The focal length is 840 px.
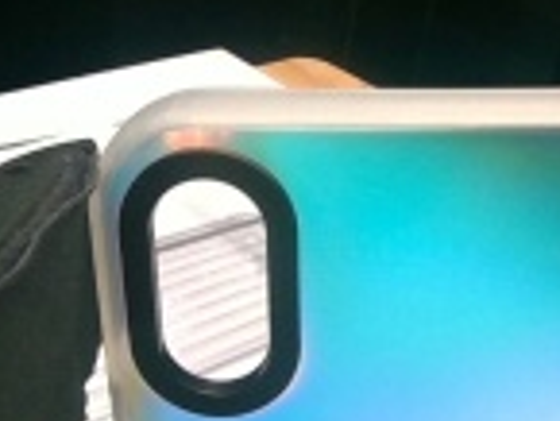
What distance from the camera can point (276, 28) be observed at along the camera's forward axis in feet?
4.939

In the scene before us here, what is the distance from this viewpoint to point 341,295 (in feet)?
0.267

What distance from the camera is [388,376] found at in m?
0.085

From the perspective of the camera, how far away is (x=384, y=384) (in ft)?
0.280

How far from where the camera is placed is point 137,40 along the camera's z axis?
1.299 m

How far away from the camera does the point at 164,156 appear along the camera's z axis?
0.078 meters

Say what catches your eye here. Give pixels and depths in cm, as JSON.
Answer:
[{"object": "phone case", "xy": [453, 388], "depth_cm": 8.5}]

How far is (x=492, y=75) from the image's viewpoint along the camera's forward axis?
1.590m

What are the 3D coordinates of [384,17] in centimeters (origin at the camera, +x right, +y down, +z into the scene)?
(20.1, -37.1, 157.8)

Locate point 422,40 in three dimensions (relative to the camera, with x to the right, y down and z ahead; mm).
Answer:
(287, -341, 1645)

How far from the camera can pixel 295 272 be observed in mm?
81

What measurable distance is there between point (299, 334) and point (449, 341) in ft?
0.049
